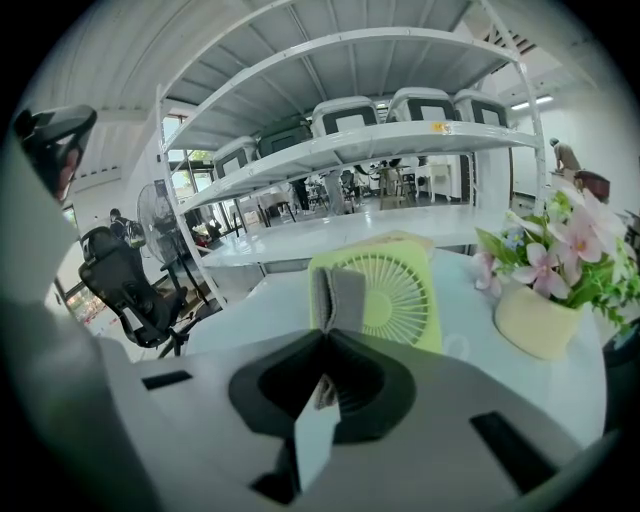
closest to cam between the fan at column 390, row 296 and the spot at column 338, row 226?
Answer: the fan at column 390, row 296
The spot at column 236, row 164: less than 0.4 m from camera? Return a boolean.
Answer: false
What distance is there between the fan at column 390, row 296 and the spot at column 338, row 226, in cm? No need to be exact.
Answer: 73 cm
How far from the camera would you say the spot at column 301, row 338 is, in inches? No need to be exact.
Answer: 3 in
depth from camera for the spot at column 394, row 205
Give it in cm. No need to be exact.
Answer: 215 cm
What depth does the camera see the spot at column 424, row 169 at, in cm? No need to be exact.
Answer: 270 cm
